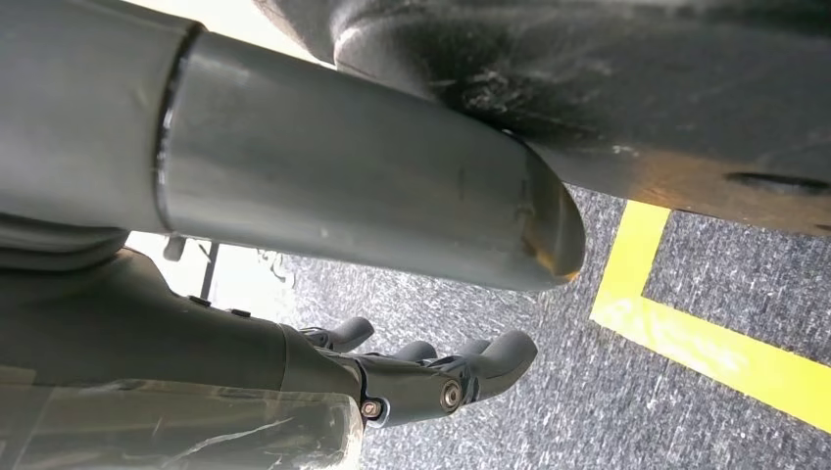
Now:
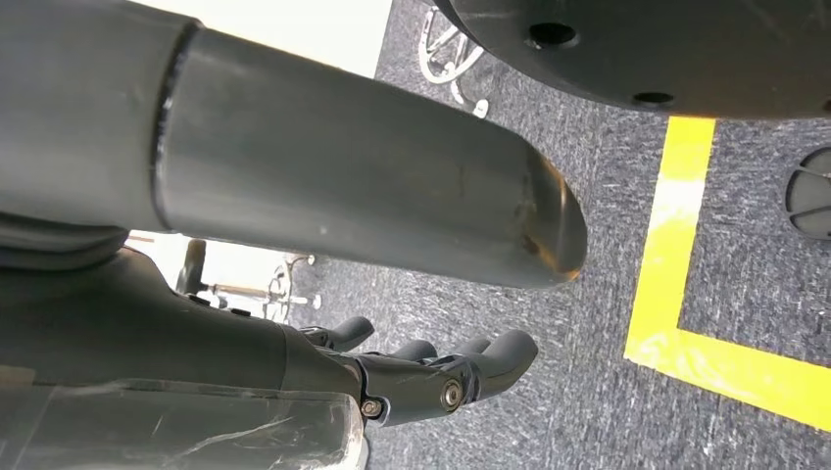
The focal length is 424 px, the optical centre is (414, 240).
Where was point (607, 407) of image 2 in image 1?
[569, 361]
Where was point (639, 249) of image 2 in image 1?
[617, 218]
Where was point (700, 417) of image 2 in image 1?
[648, 377]
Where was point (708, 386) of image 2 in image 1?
[660, 350]
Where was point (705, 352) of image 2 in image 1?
[662, 319]
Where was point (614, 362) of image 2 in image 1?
[581, 322]
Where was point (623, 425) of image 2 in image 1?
[581, 378]
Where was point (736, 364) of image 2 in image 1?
[687, 333]
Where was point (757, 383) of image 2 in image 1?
[703, 351]
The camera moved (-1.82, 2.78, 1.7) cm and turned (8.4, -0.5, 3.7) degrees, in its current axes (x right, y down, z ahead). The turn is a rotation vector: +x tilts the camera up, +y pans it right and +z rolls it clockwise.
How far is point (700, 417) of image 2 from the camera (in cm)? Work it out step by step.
In image 1: (648, 377)
Lens distortion: small
With the camera's turn undone = (648, 377) rotated by (-8.4, 0.5, -3.7) degrees = (678, 433)
Shift in x = 678 - 700 = -22 px
Pixels from centre = 678 - 414 = 264 px
Depth = (focal length * move right - pixels from centre * move ahead) / shift = (424 * (-1.82) - 264 * 1.7) / (-22) = (-771.68 - 448.8) / (-22) = -1220.48 / (-22) = 55.5 cm
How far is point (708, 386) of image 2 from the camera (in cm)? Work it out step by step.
In image 1: (660, 350)
Lens distortion: small
With the camera's turn undone = (660, 350) rotated by (-8.4, 0.5, -3.7) degrees = (686, 403)
Shift in x = 686 - 708 = -22 px
Pixels from centre = 686 - 414 = 272 px
Depth = (focal length * move right - pixels from centre * move ahead) / shift = (424 * (-1.82) - 272 * 1.7) / (-22) = (-771.68 - 462.4) / (-22) = -1234.08 / (-22) = 56.1 cm
